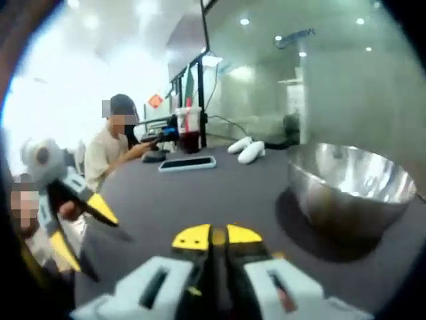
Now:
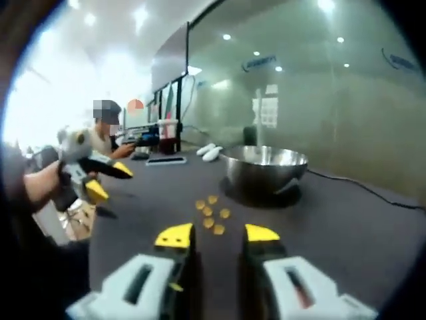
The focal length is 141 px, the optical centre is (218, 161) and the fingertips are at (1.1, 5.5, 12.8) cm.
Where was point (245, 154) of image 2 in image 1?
[321, 158]
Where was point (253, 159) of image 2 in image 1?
[331, 168]
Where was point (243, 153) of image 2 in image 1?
[317, 157]
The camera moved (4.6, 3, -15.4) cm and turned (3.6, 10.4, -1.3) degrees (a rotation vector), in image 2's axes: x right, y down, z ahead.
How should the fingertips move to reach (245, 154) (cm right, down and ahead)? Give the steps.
In image 1: (321, 158)
Lens distortion: too large to triangulate
Depth by eye ≈ 37.2 cm
Right of the camera ≈ 7.4 cm
Down from the camera ≈ -1.9 cm
From the fingertips = (right, down, depth) − fingertips = (7.4, -1.9, 37.2) − (1.1, 5.5, 12.8) = (6.3, -7.4, 24.4) cm
Would the fingertips close on that exact spot? no
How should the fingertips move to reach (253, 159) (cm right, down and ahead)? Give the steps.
In image 1: (331, 168)
Lens distortion: too large to triangulate
Depth by eye ≈ 36.4 cm
Right of the camera ≈ 9.5 cm
Down from the camera ≈ -0.5 cm
From the fingertips = (right, down, depth) − fingertips = (9.5, -0.5, 36.4) − (1.1, 5.5, 12.8) = (8.4, -6.0, 23.6) cm
Would the fingertips close on that exact spot? no
